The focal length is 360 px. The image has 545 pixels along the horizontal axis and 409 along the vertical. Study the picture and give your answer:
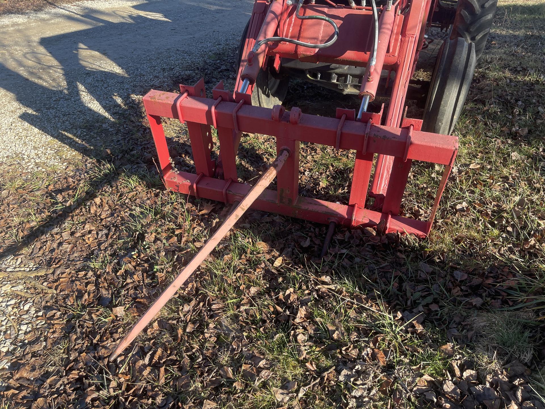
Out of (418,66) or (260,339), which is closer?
(260,339)

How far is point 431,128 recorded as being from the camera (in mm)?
3775

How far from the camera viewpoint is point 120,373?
241 cm

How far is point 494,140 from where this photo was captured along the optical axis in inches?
174

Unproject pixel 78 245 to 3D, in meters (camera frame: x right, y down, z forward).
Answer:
(-1.77, 0.38, 3.30)

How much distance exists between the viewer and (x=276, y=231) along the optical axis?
3357 mm

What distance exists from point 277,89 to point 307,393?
390 centimetres

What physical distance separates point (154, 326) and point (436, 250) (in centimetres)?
234

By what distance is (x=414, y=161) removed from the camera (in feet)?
14.2

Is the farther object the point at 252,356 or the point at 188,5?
the point at 188,5

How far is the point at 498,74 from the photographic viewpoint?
583 centimetres

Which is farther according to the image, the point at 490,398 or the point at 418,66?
the point at 418,66

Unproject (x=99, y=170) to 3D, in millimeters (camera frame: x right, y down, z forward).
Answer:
(-1985, -392, 4172)

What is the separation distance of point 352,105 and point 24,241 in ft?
14.5

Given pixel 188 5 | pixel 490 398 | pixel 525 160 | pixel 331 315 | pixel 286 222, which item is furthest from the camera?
pixel 188 5

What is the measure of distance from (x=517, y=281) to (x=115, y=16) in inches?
429

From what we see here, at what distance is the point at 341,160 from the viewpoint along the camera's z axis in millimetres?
4246

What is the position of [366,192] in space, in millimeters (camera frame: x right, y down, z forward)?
(815, -107, 3148)

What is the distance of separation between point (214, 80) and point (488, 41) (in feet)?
19.5

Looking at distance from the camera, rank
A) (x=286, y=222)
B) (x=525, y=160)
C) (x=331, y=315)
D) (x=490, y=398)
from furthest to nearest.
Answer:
(x=525, y=160) → (x=286, y=222) → (x=331, y=315) → (x=490, y=398)

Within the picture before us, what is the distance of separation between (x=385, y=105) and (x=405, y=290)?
11.1ft

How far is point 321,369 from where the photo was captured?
7.87 ft

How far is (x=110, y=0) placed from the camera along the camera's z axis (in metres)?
11.3
